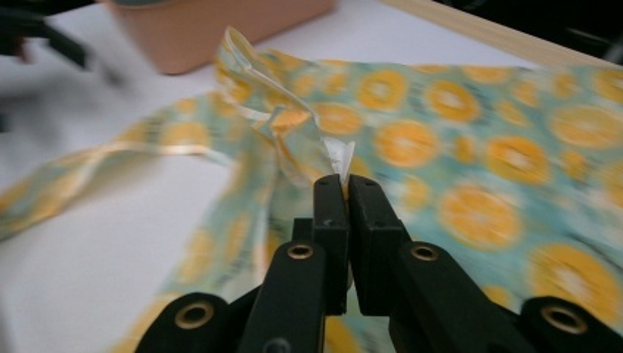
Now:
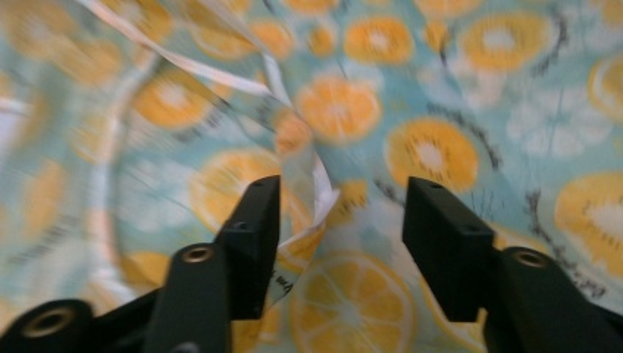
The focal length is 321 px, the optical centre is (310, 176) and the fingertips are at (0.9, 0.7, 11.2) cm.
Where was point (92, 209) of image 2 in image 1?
[257, 244]
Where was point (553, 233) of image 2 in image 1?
out of view
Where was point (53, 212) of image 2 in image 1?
[237, 248]
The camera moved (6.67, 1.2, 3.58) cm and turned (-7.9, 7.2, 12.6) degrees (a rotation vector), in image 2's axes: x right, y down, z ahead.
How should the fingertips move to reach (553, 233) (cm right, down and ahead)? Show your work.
Same point in image 1: out of view, so can't triangulate
Depth by eye ≈ 14.3 cm
Right of the camera = (x - centre x) · depth / focal length = (553 - 310) · 14.3 / 321 = 10.8 cm
Down from the camera = (y - centre y) · depth / focal length = (233 - 176) · 14.3 / 321 = 2.5 cm
From the fingertips = (right, down, depth) - fingertips = (10.8, 2.5, 14.3) - (0.9, 0.7, 11.2) = (9.9, 1.8, 3.1) cm
Between the fingers? no
